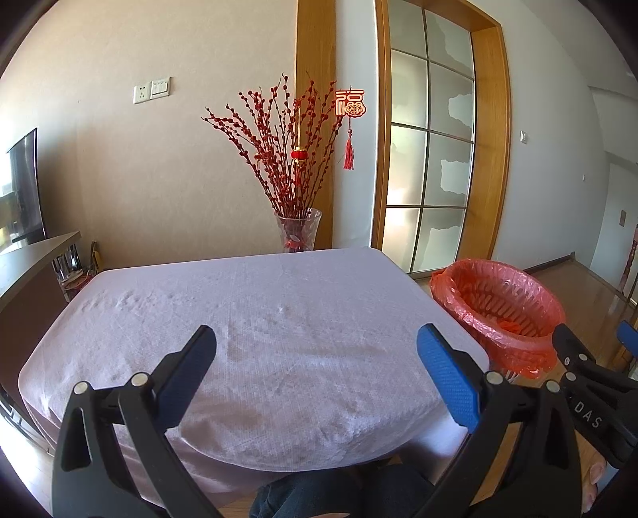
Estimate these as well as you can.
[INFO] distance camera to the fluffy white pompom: No fluffy white pompom visible.
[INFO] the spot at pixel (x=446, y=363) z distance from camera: 0.08 metres.
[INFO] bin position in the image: (x=499, y=303)
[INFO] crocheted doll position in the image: Not in this picture.
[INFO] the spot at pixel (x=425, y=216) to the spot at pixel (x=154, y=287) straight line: 1.58 metres.
